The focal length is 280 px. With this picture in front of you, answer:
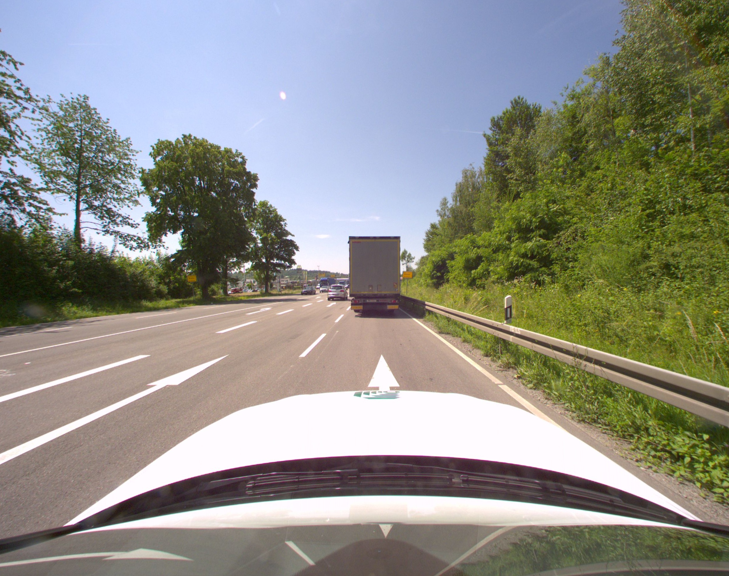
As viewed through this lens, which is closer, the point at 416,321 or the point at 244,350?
the point at 244,350

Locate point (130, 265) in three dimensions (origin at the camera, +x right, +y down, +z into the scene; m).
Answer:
(-21.87, -2.09, 27.16)

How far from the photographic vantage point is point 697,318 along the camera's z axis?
5.19m

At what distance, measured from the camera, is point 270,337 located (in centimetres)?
878

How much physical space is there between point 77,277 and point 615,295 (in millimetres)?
30358

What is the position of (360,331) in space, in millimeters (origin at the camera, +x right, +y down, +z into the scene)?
(-127, 1444, 9454)

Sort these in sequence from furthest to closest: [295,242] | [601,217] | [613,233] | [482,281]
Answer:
[295,242], [482,281], [601,217], [613,233]

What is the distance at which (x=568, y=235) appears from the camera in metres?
12.2

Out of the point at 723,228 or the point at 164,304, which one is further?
the point at 164,304

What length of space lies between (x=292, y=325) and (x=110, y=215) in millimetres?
24449

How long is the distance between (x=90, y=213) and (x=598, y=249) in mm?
34325

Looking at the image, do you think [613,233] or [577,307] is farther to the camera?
[613,233]

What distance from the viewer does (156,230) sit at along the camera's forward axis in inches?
1112

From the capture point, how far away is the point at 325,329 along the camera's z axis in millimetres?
10224

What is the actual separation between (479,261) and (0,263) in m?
29.7

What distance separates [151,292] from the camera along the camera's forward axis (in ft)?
94.9

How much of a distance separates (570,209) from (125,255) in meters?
38.2

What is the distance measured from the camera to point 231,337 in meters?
8.85

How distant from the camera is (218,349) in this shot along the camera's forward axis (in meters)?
7.11

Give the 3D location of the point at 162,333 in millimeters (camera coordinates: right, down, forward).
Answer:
(-6723, 1480, 9672)

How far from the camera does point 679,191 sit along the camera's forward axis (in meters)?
8.42

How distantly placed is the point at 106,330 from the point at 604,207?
19932 millimetres

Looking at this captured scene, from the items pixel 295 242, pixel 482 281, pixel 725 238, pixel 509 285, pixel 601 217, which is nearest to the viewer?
pixel 725 238
